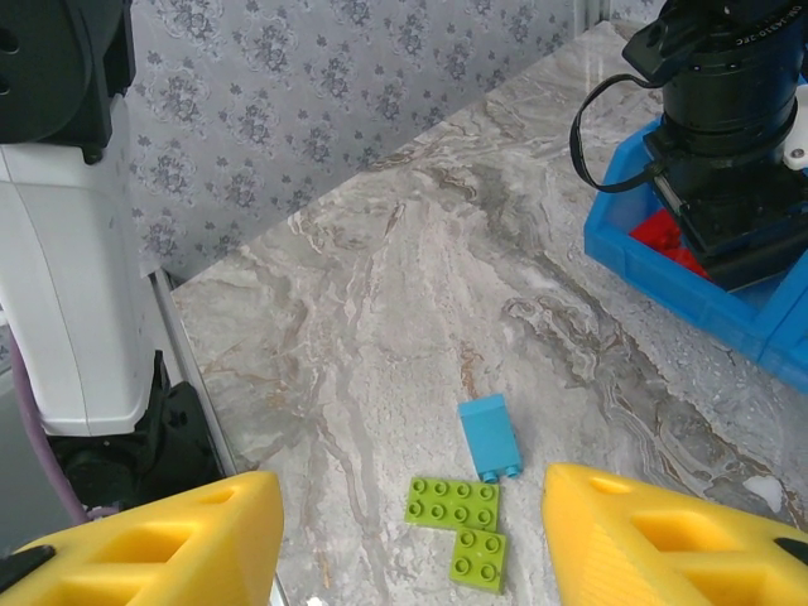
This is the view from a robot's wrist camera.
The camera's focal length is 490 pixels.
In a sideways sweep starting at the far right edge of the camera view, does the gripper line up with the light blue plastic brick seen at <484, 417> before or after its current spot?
Before
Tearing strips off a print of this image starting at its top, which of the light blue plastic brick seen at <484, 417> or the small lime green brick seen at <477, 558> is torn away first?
The light blue plastic brick
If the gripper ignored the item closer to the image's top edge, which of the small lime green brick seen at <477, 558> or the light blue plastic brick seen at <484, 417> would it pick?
The small lime green brick
